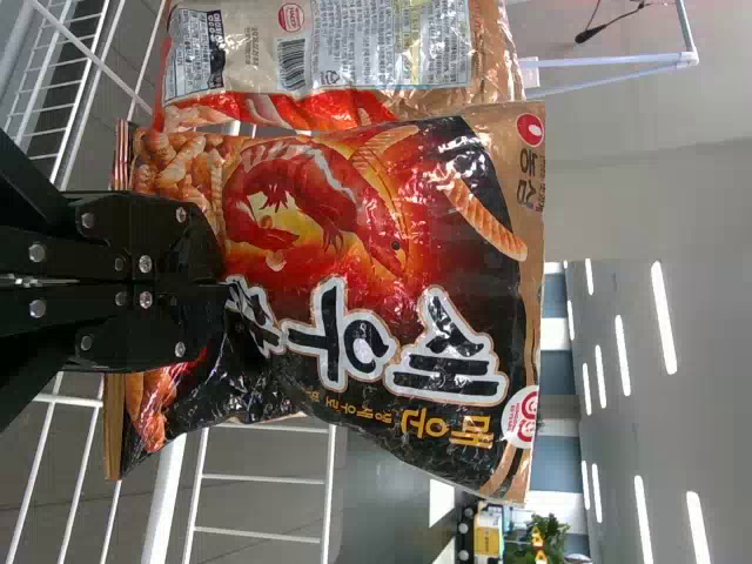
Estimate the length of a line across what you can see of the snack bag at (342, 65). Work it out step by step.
True size ≈ 19.4 cm
Edges: (163, 65), (517, 65)
Size in pixels = 517 − 163 = 354 px
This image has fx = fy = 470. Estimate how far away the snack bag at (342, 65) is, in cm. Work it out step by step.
Distance = focal length × true size / size in pixels = 470 × 19.4 / 354 = 25.8 cm
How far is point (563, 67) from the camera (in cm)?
143.6
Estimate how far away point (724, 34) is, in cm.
130.9
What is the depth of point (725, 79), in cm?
125.9
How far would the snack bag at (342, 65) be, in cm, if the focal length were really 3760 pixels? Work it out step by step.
Distance = focal length × true size / size in pixels = 3760 × 19.4 / 354 = 206.1 cm
